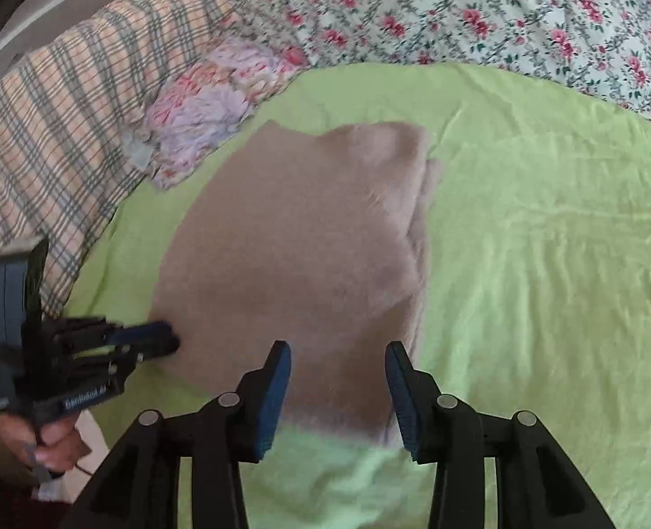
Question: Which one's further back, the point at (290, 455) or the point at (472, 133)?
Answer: the point at (472, 133)

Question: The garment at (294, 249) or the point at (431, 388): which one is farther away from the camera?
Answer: the garment at (294, 249)

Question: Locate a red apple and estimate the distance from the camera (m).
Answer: not in the image

